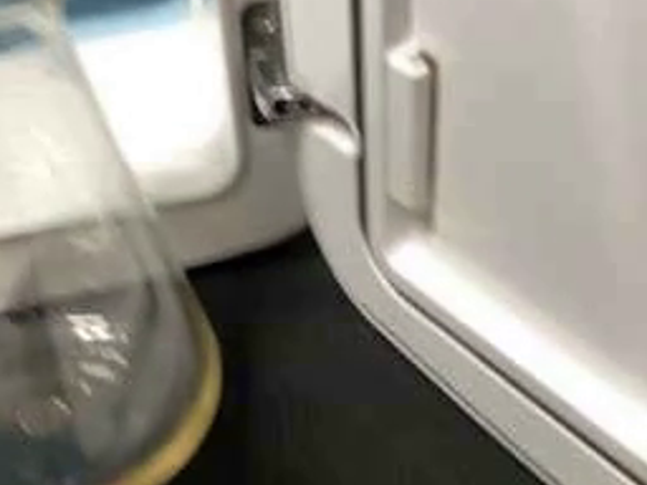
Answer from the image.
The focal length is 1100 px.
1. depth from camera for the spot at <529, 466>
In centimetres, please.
24.4 cm
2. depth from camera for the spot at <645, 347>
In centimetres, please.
20.2 cm
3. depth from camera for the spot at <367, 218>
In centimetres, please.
25.4 cm
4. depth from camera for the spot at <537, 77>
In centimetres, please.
19.4 cm
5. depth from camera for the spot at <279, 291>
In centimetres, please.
29.8 cm
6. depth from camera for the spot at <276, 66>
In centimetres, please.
25.3 cm
